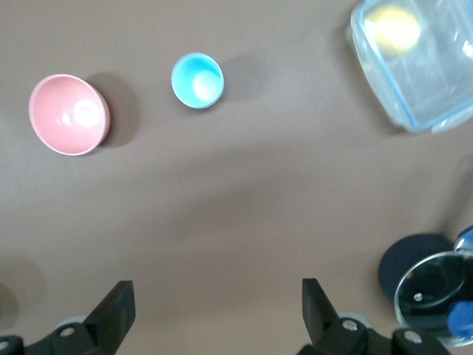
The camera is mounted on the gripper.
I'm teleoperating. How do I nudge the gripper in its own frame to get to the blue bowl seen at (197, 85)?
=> 5.7 cm to the left / 18.2 cm up / 35.9 cm forward
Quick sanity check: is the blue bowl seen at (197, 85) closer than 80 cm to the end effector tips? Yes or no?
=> yes
